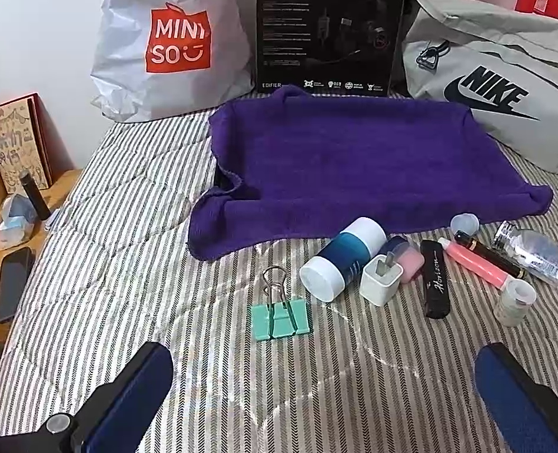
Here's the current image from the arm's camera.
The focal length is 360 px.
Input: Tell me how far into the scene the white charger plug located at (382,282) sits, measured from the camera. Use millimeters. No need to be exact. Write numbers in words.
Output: two hundred sixty-five millimetres
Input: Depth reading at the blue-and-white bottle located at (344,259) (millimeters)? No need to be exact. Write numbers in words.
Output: two hundred seventy-six millimetres
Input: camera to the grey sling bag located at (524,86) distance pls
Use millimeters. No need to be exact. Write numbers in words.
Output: three hundred seventy-eight millimetres
